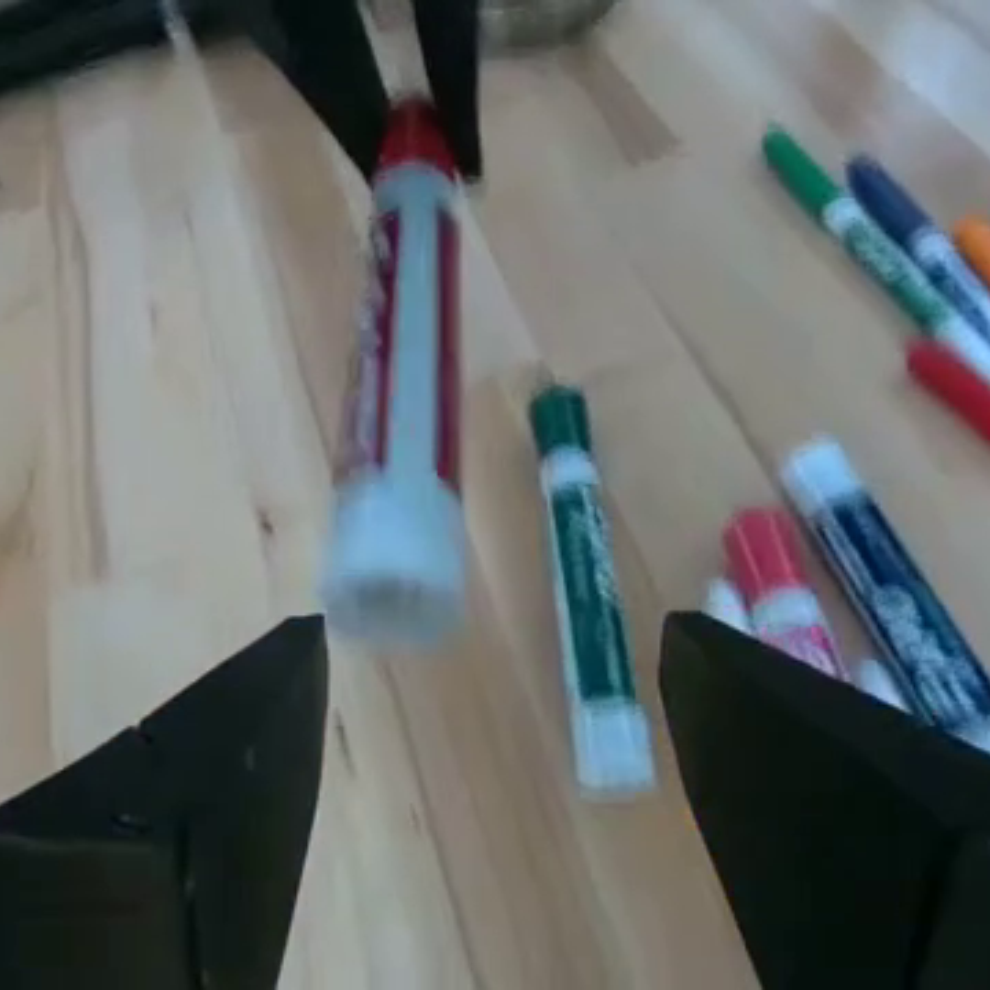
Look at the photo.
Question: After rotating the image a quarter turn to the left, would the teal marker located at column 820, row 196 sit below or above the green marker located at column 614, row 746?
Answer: above

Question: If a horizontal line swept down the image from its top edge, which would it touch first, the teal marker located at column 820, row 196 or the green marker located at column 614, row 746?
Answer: the teal marker

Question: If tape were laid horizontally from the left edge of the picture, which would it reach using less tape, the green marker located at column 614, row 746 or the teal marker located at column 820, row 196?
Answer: the green marker

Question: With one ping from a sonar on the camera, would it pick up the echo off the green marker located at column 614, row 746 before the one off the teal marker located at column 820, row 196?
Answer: yes

